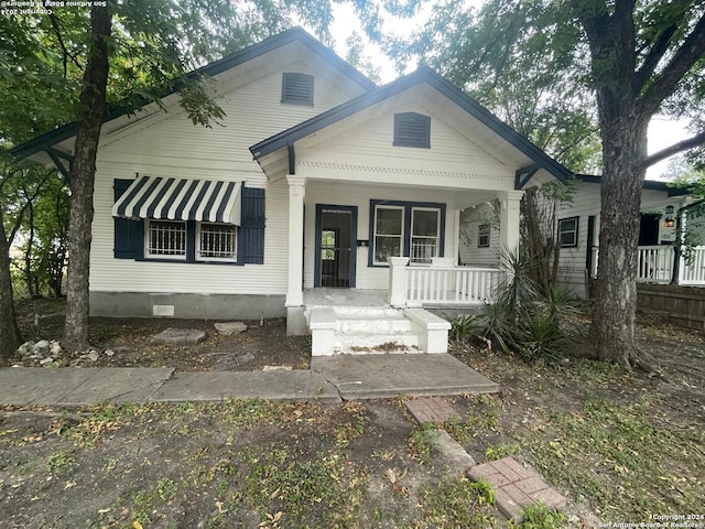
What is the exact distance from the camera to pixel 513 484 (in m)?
2.17

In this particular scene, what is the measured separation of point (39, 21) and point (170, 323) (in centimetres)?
567

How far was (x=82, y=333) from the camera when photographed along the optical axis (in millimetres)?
4801

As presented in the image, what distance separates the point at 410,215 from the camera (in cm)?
840

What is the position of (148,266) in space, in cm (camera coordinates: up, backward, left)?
(-4, -718, 483)

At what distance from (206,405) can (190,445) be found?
683mm

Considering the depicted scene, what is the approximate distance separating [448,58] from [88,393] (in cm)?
913

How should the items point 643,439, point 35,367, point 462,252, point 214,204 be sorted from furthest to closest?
point 462,252, point 214,204, point 35,367, point 643,439

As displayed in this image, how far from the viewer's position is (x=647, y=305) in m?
8.34

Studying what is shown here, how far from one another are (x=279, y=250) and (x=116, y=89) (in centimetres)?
532

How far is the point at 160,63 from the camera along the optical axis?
5.03 metres

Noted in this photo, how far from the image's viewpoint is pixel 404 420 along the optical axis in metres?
3.06

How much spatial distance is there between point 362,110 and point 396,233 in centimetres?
355

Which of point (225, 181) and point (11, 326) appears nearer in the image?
point (11, 326)

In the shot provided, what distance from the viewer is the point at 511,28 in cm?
566

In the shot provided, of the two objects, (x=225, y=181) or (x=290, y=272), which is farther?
(x=225, y=181)

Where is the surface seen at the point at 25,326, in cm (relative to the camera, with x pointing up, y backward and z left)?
(-122, -594, 639)

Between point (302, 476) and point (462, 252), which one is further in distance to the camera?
point (462, 252)

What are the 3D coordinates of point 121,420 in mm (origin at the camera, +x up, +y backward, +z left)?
(-1516, -2955, 2245)

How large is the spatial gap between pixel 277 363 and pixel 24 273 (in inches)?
398

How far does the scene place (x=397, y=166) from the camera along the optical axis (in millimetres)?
6090

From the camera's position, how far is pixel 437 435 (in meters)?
2.74

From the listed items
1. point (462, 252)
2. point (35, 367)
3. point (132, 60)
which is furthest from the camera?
point (462, 252)
